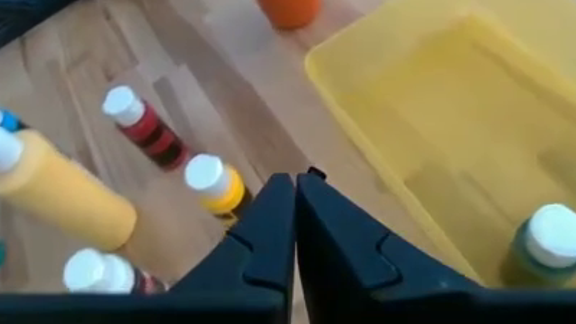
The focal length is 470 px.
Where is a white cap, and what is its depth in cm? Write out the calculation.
Location: (560, 231)
Edges: (543, 262), (573, 212)
Size in the image = sqrt((573 - 543)^2 + (262 - 212)^2) = 58 px
True size ≈ 2.9 cm
Distance = focal length * true size / size in the image = 470 * 2.9 / 58 = 23.5 cm
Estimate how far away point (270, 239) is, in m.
0.070
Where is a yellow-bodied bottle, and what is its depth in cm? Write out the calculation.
Location: (33, 176)
Edges: (34, 214), (64, 156)
Size in the image = sqrt((64 - 34)^2 + (214 - 156)^2) = 65 px
True size ≈ 4.6 cm
Distance = focal length * true size / size in the image = 470 * 4.6 / 65 = 33.3 cm
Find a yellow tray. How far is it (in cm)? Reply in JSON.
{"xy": [487, 88], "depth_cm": 39.1}
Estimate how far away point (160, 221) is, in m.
0.418
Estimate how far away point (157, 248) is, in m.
0.405
